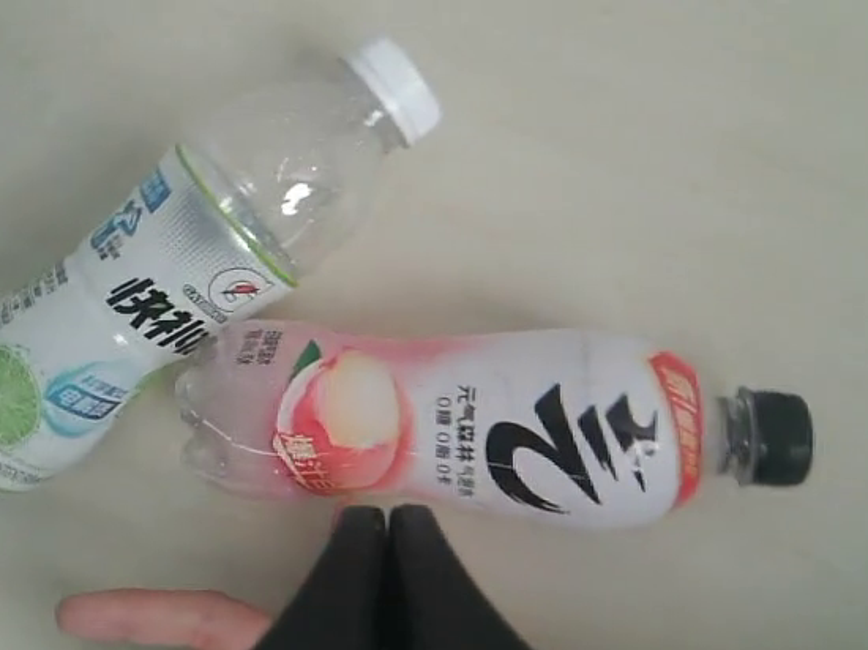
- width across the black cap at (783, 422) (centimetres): 1.7
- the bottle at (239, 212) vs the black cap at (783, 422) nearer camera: black cap
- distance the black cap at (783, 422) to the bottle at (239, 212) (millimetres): 193
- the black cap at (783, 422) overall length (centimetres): 3.0
